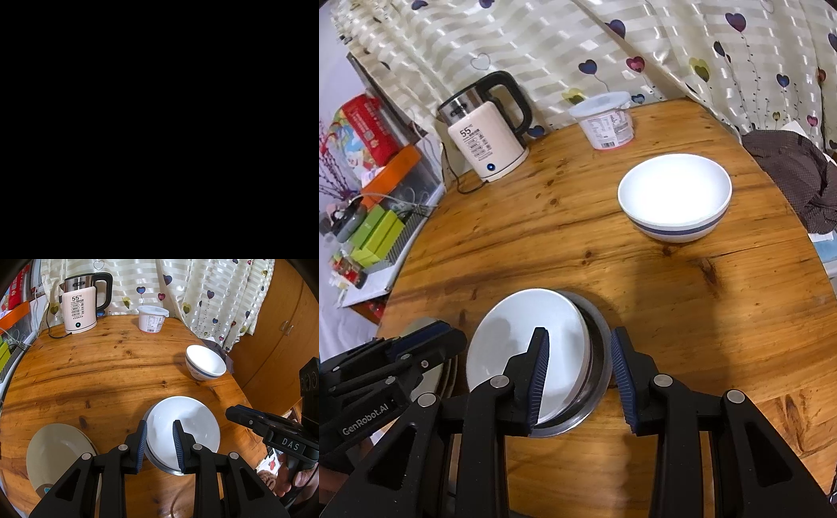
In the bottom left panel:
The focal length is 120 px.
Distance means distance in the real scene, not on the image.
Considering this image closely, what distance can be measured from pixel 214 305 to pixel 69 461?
1044mm

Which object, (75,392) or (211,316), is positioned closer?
(75,392)

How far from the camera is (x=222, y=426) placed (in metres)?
0.245

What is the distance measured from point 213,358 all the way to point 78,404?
1.169 feet

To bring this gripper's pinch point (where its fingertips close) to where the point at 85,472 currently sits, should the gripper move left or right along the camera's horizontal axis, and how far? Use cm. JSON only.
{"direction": "left", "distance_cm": 4.2}

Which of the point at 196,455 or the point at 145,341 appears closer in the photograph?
the point at 196,455

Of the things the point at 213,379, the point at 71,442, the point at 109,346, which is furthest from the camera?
the point at 109,346

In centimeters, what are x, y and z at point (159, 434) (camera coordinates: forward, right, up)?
(15.2, 0.2, -5.4)

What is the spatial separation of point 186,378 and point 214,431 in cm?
17.4

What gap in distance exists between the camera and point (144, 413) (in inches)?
9.09

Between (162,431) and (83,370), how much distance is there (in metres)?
0.245

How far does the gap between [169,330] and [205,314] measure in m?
0.477

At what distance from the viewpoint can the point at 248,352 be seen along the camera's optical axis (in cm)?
76.6

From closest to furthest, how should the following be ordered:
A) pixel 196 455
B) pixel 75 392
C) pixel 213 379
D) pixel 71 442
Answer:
pixel 196 455 < pixel 71 442 < pixel 75 392 < pixel 213 379

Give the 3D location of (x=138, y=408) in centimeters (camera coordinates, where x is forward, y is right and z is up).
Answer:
(23.4, -3.8, -3.1)

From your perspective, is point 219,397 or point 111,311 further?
point 111,311

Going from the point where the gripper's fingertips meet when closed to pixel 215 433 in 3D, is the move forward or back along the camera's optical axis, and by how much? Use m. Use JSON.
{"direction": "forward", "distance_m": 0.032}

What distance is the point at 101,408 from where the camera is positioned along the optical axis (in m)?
0.216

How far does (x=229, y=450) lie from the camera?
0.213 m

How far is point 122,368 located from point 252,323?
3.309ft

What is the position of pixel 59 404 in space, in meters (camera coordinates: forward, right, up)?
(0.196, -0.209, -0.025)

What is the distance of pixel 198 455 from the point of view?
7.1 cm

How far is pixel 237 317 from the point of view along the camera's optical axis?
642 millimetres

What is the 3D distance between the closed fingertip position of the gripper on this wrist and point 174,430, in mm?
25

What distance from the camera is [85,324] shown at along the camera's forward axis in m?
0.353

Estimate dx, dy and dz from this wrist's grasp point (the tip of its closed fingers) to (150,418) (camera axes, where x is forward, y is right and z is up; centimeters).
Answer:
(3.0, -1.1, 0.0)

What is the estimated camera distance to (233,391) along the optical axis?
12.82 inches
